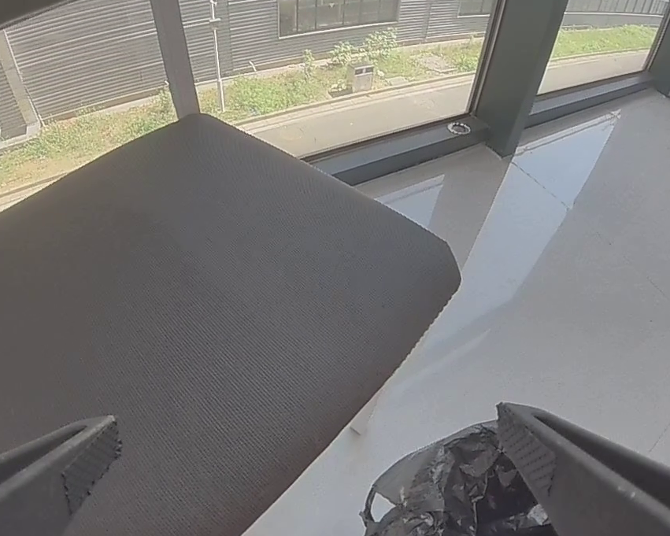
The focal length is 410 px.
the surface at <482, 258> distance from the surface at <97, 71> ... 35 in
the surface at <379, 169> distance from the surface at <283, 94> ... 14 in
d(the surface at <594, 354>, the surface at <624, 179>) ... 29 in
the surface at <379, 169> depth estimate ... 42 in
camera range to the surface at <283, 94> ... 33 in
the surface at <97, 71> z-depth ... 23 in
